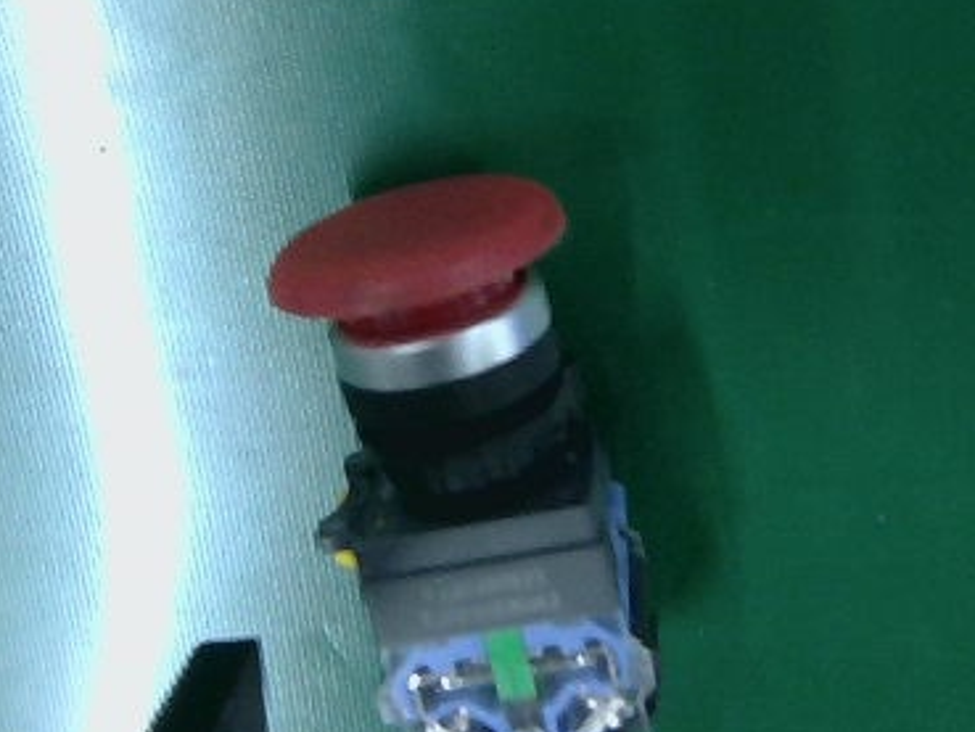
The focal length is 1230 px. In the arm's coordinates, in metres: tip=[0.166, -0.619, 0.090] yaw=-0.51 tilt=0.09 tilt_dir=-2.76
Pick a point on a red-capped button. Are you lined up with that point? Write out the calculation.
Red-capped button: at (424, 257)
Spot straight below the gripper: (629, 661)
Gap right in the image ≈ -0.025 m
Gap up in the image ≈ 0.055 m
Image right, in the arm's axes = (cos(yaw), sin(yaw)) = (cos(-0.51), sin(-0.51)) = (0.873, -0.488)
Image up, in the arm's axes = (-sin(yaw), cos(yaw)) = (0.488, 0.873)
Move = gap right × image right + gap up × image up = -0.025 × (0.873, -0.488) + 0.055 × (0.488, 0.873) = (0.005, 0.060) m
New position = tip + move = (0.166, -0.619) + (0.005, 0.060) = (0.171, -0.559) m
Distance to move = √(0.005² + 0.060²) = 0.060 m
Lined up (within 0.02 m)? 0.060 ≥ 0.02, so no
